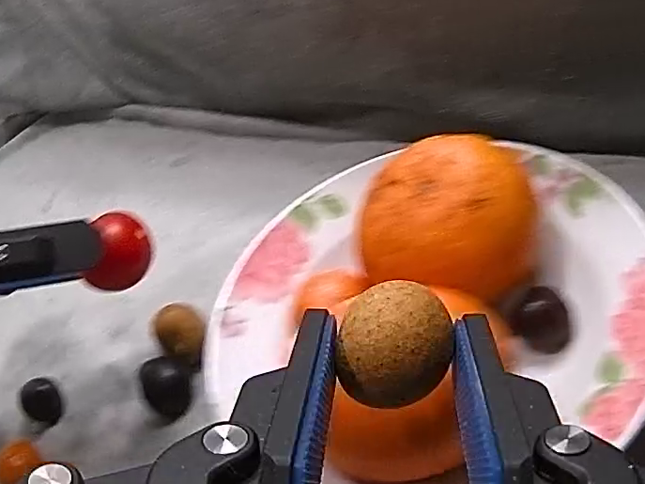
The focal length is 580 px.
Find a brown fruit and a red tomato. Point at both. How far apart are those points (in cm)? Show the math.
Brown fruit: at (396, 325), depth ~ 11.2 cm
Red tomato: at (126, 240), depth ~ 19.8 cm
Gap across the image ~ 9.9 cm
Depth gap = 19.8 - 11.2 = 8.6 cm
Total distance = sqrt(gap across the image**2 + depth gap**2) = sqrt(9.9**2 + 8.6**2) = 13.1 cm
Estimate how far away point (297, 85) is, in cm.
34.0
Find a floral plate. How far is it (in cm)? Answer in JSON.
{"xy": [606, 261], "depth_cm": 21.3}
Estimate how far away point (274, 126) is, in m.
0.382
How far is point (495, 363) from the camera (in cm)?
10.3
